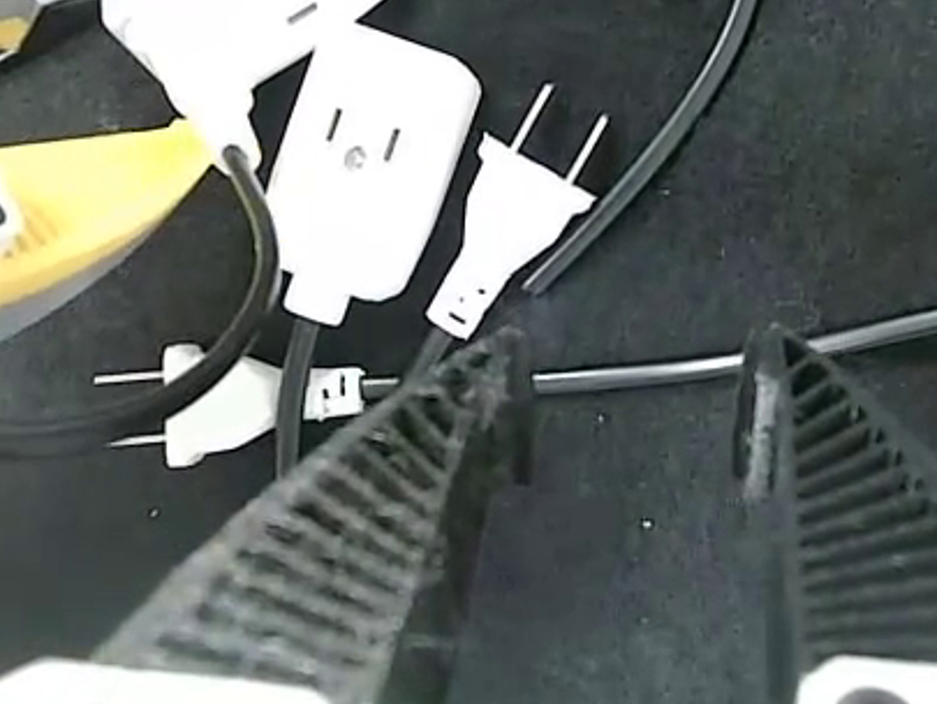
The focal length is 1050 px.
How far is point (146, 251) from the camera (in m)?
0.219
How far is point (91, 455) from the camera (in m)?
0.218
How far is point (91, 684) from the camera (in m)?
0.077
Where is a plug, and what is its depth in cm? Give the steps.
Position in the image: (524, 204)
Edge pixels: (476, 180), (547, 246)
Size in the image = √((547 - 476)² + (246 - 180)²) = 97 px
Physical size ≈ 1.9 cm
Distance = focal length × physical size / size in the image = 1050 × 1.9 / 97 = 20.6 cm
